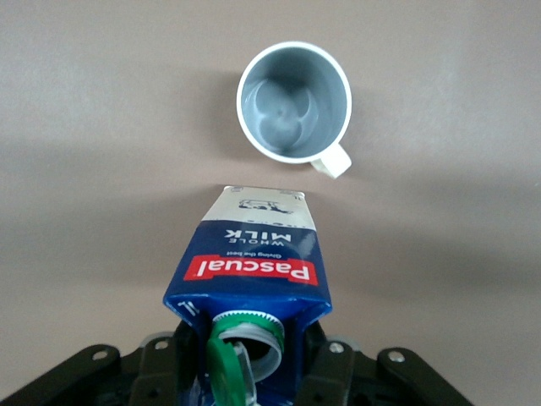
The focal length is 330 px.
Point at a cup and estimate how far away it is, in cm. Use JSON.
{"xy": [293, 93], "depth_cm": 32.0}
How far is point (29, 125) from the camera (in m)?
0.307
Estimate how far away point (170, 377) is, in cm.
9.1
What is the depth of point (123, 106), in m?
0.310
